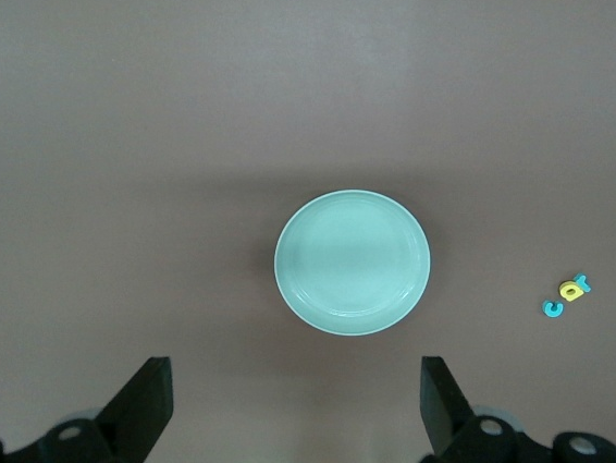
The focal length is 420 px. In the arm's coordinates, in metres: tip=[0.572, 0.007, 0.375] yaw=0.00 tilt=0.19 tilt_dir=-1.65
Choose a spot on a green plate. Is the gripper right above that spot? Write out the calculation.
Green plate: at (354, 251)
Spot straight below the gripper: (320, 173)
Error right in the picture ~ 0.042 m
Error up in the picture ~ -0.104 m
Picture right, in the arm's axes = (cos(yaw), sin(yaw)) = (cos(0.00), sin(0.00)) = (1.000, 0.000)
Picture up, in the arm's axes = (-sin(yaw), cos(yaw)) = (0.000, 1.000)
Move = error right * picture right + error up * picture up = 0.042 * (1.000, 0.000) + (-0.104) * (0.000, 1.000) = (0.042, -0.104) m
New position = tip + move = (0.572, 0.007) + (0.042, -0.104) = (0.614, -0.097) m
Distance to move = sqrt(0.042**2 + (-0.104)**2) = 0.112 m
Lined up (within 0.02 m)? 0.112 >= 0.02, so no
